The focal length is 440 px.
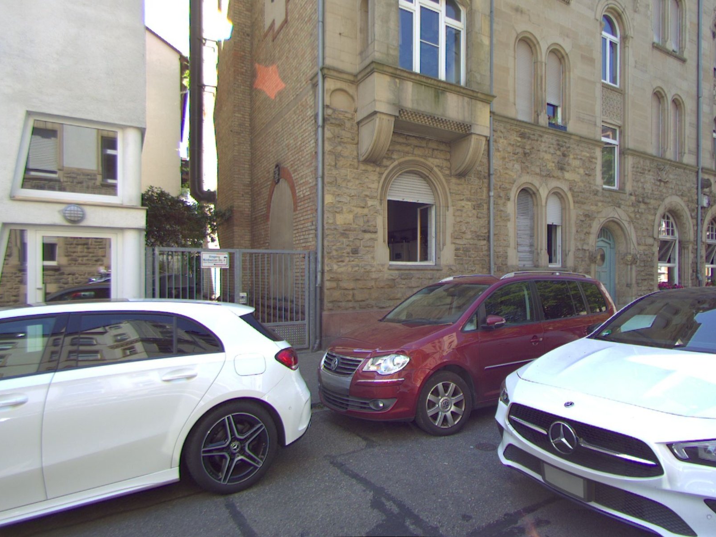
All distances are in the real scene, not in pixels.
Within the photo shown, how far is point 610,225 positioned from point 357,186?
9.37 metres

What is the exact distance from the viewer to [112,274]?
720cm

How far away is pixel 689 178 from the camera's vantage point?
1570 centimetres

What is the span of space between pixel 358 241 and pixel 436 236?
2.12m

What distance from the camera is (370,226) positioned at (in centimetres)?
923

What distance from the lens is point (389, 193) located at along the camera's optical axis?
384 inches

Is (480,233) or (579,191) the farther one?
(579,191)

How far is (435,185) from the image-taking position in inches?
399

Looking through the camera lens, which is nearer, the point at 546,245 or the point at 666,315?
the point at 666,315

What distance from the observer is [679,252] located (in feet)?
51.2

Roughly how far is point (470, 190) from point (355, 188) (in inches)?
125

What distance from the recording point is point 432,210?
10.3 meters

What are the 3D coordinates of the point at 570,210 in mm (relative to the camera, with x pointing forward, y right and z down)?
(12427, 6173, -1605)

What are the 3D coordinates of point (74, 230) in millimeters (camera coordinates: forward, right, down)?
(6965, -4263, -550)

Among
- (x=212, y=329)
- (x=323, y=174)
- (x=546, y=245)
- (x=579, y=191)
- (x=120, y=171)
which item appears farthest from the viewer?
(x=546, y=245)

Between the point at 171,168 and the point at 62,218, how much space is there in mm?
16237

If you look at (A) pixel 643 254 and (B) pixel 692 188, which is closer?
(A) pixel 643 254

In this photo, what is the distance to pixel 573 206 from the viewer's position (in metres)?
12.5

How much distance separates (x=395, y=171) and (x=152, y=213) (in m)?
7.10

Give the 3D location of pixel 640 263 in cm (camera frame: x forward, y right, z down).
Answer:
(1415, 946, -15)

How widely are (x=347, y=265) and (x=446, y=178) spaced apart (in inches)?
128

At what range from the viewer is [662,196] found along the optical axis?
14817 mm

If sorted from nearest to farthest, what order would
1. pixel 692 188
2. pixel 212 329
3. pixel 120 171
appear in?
pixel 212 329, pixel 120 171, pixel 692 188
